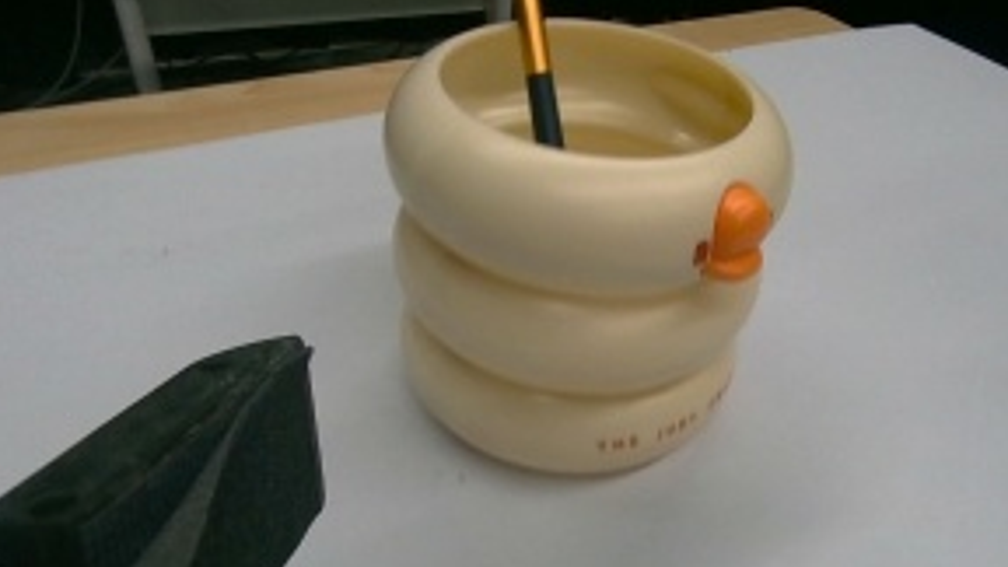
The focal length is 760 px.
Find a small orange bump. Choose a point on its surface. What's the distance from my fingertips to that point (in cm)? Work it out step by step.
Where the fingertips would meet: at (674, 380), depth ≈ 11.4 cm
Small orange bump: at (747, 215), depth ≈ 16.4 cm
Forward = object depth - fingertip depth = 16.4 - 11.4 = 5.0 cm
Right of the fingertips ≈ 2.0 cm
Down from the fingertips ≈ -3.2 cm
Distance = √(forward² + right² + down²) = √(5.0² + 2.0² + (-3.2)²) = 6.3 cm
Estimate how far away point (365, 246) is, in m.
0.29
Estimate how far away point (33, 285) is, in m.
0.25
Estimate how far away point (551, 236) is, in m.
0.16
